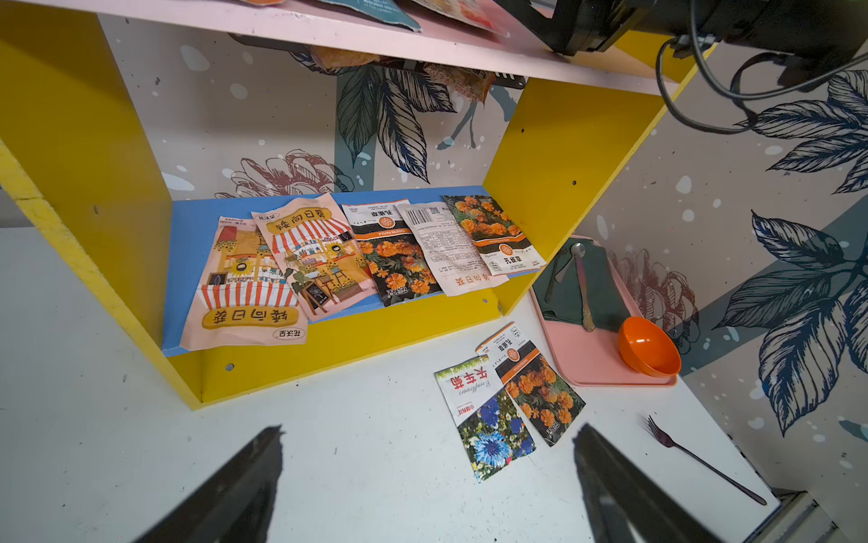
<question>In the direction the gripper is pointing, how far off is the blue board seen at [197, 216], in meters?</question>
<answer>Around 0.303 meters</answer>
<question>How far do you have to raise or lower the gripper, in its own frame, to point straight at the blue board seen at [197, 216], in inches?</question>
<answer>Down 1.3 inches</answer>
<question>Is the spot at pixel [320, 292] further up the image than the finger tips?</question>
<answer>Yes</answer>
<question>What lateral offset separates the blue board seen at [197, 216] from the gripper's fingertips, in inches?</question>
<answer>Left 11.3 inches</answer>
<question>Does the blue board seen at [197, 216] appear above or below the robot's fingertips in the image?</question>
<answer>Above</answer>
